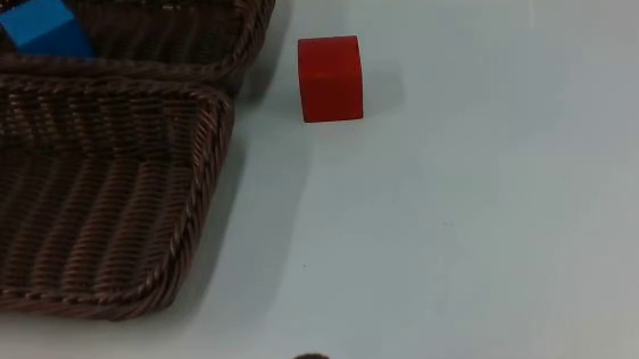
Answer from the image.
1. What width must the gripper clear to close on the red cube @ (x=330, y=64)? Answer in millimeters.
49
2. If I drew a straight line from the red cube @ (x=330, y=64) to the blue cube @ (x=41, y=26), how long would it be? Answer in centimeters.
23.2
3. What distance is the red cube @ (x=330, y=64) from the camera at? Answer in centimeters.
54.4
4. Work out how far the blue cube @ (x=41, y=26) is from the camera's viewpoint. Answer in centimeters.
55.6
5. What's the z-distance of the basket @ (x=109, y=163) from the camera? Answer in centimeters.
53.3
